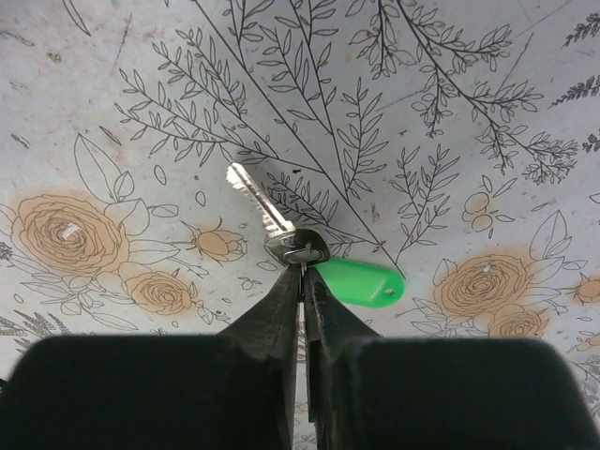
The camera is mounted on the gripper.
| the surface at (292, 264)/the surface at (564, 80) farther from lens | the surface at (292, 264) |
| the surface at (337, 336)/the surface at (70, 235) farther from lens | the surface at (70, 235) |
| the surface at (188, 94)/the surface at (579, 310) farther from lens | the surface at (579, 310) |
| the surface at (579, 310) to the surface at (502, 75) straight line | 13.4 centimeters |
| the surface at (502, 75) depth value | 10.8 centimeters |
